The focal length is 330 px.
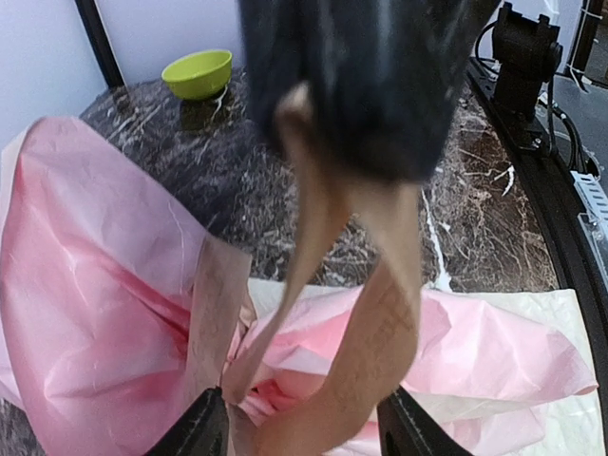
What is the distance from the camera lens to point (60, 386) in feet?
0.413

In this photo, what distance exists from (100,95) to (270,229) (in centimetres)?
56.7

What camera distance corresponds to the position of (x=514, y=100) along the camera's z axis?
13.30 inches

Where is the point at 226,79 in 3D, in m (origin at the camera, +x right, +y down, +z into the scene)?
(-0.105, -0.227, 0.452)

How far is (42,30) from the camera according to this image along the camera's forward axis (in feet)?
1.324

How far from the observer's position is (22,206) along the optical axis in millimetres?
140

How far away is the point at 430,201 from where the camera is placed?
0.935ft

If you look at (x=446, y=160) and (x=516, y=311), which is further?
(x=446, y=160)

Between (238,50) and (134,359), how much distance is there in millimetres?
603

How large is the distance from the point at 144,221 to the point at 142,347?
0.232ft

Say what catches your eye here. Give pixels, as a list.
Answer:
- ribbon [375, 332]

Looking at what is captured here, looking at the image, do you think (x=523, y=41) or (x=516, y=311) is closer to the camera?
(x=516, y=311)

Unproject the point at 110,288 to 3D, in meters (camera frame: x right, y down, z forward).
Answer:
(-0.109, 0.035, 0.169)

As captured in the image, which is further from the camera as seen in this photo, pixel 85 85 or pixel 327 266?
pixel 85 85

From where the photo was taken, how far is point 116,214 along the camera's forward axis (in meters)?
0.167

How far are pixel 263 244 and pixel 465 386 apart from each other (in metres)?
0.189

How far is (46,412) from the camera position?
11.3 centimetres

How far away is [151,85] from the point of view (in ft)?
1.782
